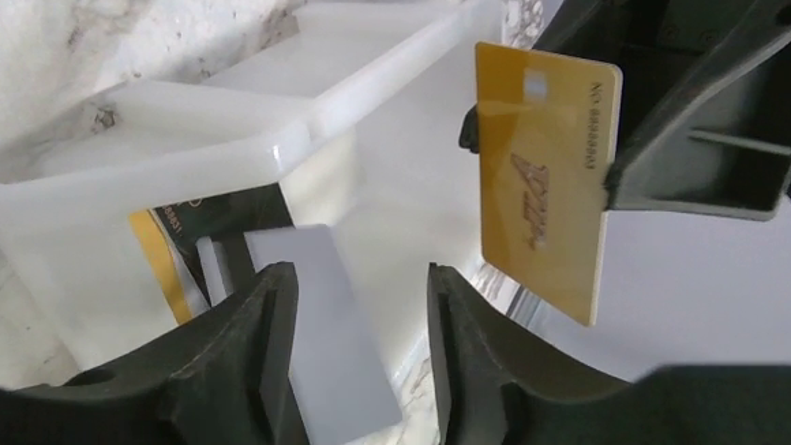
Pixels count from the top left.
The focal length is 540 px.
**Question:** Should the end effector go left or right so it's aligned with the yellow-gold credit card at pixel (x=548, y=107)? Reply in plain English.
**Answer:** Aligning the TCP with the yellow-gold credit card requires a shift to the right.

**Question:** How deep is the yellow-gold credit card relative to the fingertips, in the gripper's pointing direction? Reply in plain English.
**Answer:** The approach depth from the fingertips to the yellow-gold credit card is about 0.038 meters.

